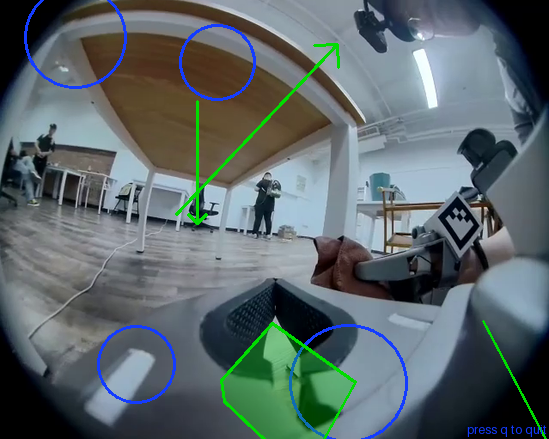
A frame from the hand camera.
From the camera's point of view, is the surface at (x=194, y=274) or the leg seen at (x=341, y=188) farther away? The surface at (x=194, y=274).
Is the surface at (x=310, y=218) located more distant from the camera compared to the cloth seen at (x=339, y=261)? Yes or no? Yes.
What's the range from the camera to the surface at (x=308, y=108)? About 0.259 metres.
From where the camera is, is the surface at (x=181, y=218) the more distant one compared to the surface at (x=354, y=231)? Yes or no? Yes.
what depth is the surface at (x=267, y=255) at About 1.592 metres.
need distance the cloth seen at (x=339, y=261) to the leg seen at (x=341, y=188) About 0.153 metres.
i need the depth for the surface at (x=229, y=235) About 2.594 metres.
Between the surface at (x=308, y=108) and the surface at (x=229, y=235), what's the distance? About 2.619 metres.
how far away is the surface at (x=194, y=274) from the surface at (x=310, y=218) About 4.376 metres.
